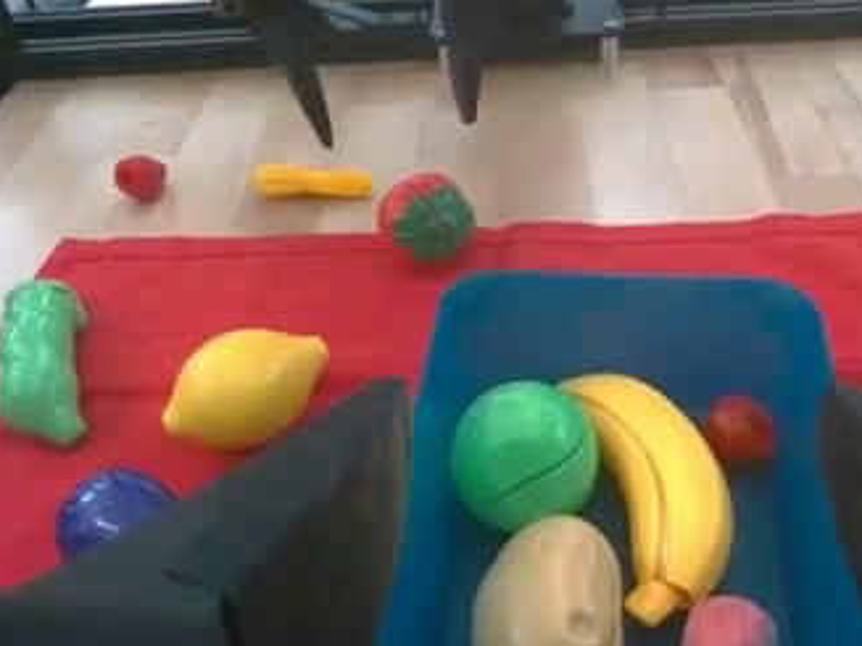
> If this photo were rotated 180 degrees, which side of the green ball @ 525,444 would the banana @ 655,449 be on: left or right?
left
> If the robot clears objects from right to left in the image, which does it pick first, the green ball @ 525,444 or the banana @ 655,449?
the banana
